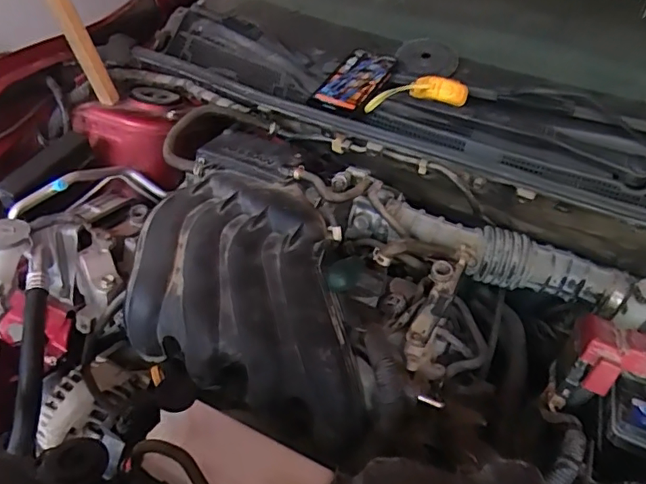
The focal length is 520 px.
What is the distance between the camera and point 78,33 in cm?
79.5

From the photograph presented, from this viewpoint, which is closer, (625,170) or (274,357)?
(274,357)

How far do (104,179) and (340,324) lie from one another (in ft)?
1.644

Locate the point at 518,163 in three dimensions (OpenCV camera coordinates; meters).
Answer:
(0.263, -0.105, 0.703)

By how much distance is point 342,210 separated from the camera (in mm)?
764

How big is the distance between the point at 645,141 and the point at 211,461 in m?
0.694

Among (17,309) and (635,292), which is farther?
(17,309)

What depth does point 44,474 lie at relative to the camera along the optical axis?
1.449 ft

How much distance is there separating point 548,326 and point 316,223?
1.478ft

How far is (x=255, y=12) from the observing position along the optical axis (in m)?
0.967

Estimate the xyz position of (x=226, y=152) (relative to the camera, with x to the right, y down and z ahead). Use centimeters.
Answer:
(-14.0, -13.1, 76.2)

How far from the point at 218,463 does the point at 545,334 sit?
0.587m

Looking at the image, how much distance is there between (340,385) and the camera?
1.764 ft

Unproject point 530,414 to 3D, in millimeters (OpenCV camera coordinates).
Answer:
(255, 211, 641)

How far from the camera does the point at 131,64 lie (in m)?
0.901

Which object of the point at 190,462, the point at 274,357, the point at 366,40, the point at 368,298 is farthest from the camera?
the point at 366,40

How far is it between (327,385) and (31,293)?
0.369 metres

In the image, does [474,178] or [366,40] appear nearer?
[474,178]

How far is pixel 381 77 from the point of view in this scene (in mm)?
797

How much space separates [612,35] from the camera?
97.2 cm

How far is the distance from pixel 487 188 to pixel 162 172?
53.4 centimetres

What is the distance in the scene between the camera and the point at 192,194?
711mm

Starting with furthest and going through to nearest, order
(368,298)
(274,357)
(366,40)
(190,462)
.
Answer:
(366,40) → (368,298) → (274,357) → (190,462)
